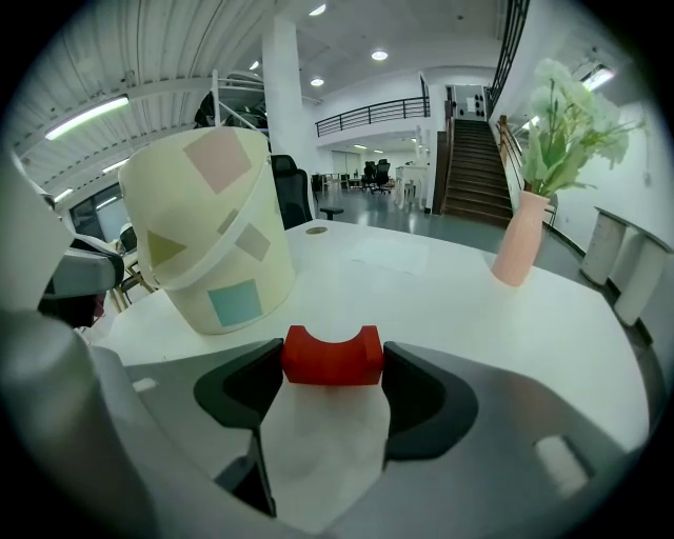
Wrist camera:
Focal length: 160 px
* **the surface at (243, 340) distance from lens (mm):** 136
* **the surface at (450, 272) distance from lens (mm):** 202
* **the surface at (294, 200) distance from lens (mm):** 1192
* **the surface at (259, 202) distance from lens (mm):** 136
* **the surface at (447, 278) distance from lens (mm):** 191
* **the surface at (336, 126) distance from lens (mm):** 4778
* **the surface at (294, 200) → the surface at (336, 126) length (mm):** 5816
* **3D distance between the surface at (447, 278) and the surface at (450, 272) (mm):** 20
